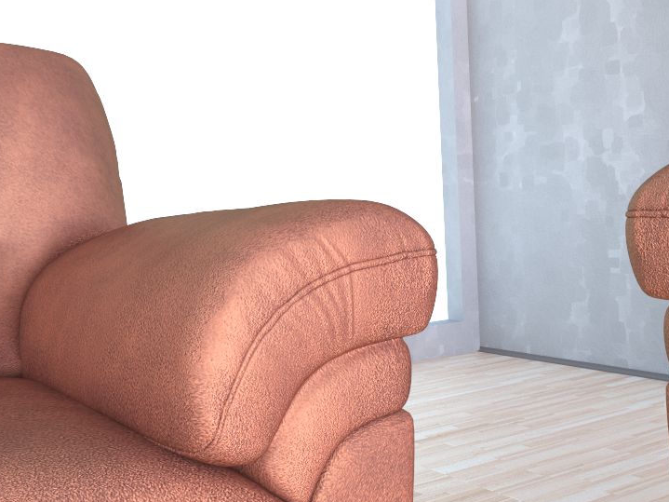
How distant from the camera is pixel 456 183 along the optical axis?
11.4 feet

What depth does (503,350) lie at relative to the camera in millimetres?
3429

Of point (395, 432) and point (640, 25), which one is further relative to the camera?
point (640, 25)

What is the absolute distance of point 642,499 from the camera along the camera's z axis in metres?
1.68

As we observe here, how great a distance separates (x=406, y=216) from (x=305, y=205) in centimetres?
10

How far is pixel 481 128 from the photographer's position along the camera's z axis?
3462mm

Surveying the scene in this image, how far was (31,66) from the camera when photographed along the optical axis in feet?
4.30

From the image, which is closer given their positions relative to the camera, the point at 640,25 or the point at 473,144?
the point at 640,25

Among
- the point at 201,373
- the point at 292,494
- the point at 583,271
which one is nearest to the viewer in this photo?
the point at 201,373

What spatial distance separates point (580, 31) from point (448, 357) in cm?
137

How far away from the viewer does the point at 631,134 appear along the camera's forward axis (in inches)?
112

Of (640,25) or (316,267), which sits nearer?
(316,267)

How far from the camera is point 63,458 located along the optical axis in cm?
67

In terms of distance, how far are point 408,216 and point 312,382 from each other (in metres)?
0.18

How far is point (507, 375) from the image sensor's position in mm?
2993

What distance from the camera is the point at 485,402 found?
2.59 meters

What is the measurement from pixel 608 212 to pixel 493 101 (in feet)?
2.37

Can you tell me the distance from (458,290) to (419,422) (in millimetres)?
1205

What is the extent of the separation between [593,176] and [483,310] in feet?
2.62

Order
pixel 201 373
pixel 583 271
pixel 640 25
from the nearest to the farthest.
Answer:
pixel 201 373
pixel 640 25
pixel 583 271

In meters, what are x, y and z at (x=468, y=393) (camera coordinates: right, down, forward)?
(0.45, 0.47, 2.73)

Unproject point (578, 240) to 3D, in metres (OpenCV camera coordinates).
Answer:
(0.91, -0.04, 3.07)

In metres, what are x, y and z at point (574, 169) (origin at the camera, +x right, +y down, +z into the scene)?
(0.89, -0.30, 3.07)
